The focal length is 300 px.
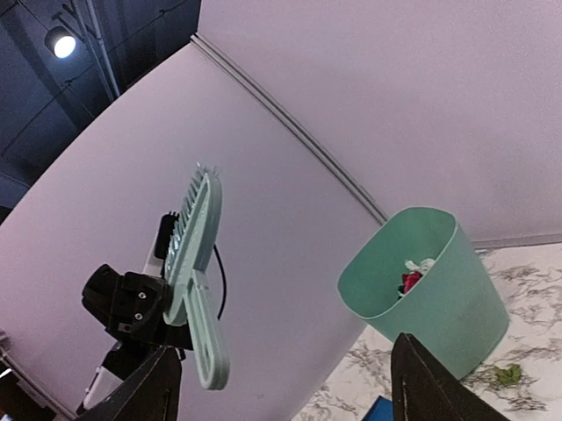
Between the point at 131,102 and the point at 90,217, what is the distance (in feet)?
1.083

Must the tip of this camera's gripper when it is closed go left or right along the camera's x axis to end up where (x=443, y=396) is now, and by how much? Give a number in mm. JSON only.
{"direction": "right", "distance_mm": 41}

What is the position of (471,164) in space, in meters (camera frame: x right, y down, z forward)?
(0.401, -0.089, 0.518)

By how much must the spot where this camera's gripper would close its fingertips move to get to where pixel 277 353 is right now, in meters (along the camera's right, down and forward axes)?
(0.011, 0.341, 0.665)

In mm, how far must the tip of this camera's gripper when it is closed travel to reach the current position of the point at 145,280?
216

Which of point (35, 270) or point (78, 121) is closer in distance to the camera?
point (35, 270)

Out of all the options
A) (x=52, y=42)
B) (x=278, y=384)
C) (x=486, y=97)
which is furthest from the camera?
(x=52, y=42)

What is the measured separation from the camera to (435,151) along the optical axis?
0.572m

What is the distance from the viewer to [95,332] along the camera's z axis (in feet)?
2.023

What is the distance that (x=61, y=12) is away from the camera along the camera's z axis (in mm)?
1783

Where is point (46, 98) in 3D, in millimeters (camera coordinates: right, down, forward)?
(-2331, -1123, 2355)

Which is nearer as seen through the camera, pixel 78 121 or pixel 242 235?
pixel 242 235

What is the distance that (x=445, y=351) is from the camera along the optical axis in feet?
1.252

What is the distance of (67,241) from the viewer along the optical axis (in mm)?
634

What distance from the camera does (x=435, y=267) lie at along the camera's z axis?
13.77 inches

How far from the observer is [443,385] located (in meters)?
0.061

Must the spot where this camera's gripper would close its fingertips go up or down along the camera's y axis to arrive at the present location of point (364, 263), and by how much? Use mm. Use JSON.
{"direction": "down", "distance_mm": 54}

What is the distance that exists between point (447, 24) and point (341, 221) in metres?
0.615

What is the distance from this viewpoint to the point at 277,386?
2.434ft

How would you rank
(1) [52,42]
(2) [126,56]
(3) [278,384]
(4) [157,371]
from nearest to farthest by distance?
(4) [157,371]
(3) [278,384]
(1) [52,42]
(2) [126,56]

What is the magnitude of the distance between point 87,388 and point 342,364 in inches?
26.67

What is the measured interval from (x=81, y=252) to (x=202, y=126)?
0.459 m

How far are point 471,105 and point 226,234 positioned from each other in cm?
62.6

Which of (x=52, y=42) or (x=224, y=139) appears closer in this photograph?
(x=224, y=139)

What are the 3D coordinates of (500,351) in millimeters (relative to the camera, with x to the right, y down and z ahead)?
(395, 249, 382)

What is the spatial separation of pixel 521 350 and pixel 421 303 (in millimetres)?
245

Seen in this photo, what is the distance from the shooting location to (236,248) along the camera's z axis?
0.770 metres
